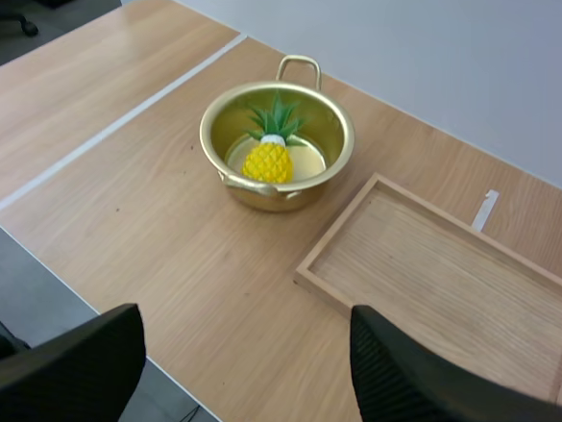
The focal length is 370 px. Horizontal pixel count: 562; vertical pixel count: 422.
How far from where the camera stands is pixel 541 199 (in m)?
0.451

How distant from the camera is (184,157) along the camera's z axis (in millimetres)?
468

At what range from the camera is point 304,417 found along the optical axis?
0.309 metres

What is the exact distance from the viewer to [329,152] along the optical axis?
1.478 feet

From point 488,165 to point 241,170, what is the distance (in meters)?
0.320

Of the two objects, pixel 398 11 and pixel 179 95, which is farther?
pixel 179 95

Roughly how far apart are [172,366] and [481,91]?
0.458 m

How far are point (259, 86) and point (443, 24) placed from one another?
221 millimetres

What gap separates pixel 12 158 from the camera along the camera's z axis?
456 mm

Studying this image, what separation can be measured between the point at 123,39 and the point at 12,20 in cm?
169.2

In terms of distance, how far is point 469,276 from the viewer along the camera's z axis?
1.246 feet

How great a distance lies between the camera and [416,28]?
44.3 cm

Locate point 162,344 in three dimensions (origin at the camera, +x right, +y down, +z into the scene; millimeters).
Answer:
(-108, 122, 339)

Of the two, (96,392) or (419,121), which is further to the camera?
(419,121)

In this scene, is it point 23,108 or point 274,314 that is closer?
point 274,314

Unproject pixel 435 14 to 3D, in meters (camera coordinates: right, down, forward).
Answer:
(0.176, -0.223, 0.421)

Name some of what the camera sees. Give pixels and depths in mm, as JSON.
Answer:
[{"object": "pot", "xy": [278, 130], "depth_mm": 428}, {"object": "wooden tray", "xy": [450, 285], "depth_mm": 374}]

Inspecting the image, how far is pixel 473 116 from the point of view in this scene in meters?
0.473
